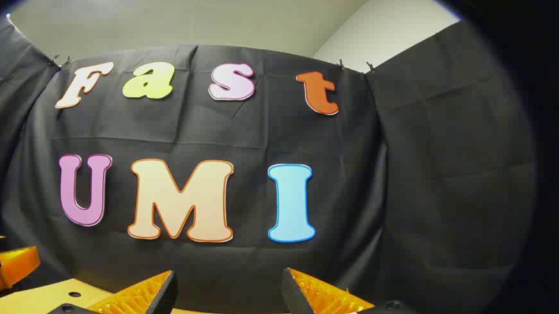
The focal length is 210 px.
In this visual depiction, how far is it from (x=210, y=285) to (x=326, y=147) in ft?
2.408

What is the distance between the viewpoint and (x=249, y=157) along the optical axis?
731 millimetres

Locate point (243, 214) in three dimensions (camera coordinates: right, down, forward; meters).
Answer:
(-0.119, 0.220, 0.658)

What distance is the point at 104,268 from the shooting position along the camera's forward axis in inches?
16.92

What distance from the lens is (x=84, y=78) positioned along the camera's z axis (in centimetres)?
61.9

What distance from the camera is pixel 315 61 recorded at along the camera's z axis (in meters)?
1.038

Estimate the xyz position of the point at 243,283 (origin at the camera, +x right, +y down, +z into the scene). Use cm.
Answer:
(-10.0, 48.1, 56.1)

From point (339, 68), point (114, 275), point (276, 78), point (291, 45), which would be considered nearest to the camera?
point (114, 275)

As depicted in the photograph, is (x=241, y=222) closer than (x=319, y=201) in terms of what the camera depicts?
Yes

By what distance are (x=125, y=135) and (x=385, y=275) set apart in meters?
1.232

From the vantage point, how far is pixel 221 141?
28.65 inches

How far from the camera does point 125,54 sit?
2.390ft

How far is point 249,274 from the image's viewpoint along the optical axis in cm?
57.8

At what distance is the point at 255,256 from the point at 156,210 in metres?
0.388

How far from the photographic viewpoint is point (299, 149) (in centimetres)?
79.6

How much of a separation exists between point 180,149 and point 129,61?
644mm

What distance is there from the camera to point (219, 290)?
0.533 meters

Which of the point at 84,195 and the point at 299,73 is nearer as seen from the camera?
the point at 84,195

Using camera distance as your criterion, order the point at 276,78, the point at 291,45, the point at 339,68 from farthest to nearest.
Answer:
the point at 291,45
the point at 339,68
the point at 276,78

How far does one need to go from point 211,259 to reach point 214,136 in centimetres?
50.0

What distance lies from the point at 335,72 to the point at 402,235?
959 mm

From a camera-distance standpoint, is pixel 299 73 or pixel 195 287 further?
pixel 299 73

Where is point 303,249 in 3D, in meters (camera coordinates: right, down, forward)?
(0.100, 0.359, 0.655)
